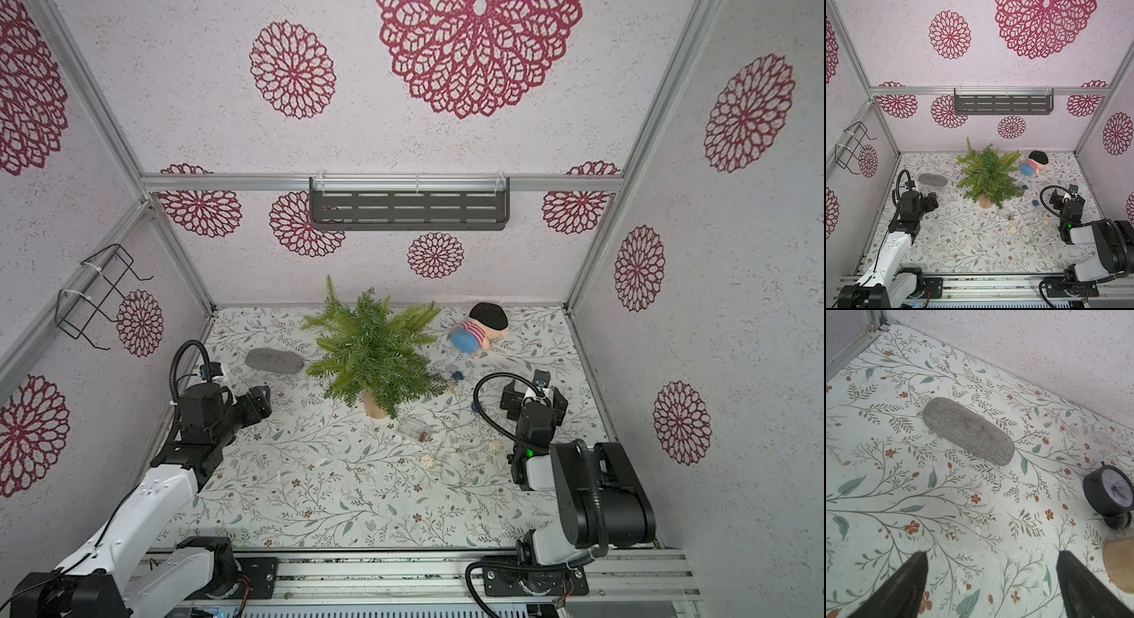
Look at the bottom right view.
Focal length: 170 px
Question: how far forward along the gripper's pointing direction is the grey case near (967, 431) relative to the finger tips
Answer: 19.5 cm forward.

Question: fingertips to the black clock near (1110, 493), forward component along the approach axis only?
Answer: It's 17.9 cm.

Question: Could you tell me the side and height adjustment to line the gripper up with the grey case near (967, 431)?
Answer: About 4.5 cm left and 0.8 cm up.

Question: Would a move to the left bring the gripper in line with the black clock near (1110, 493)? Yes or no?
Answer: no

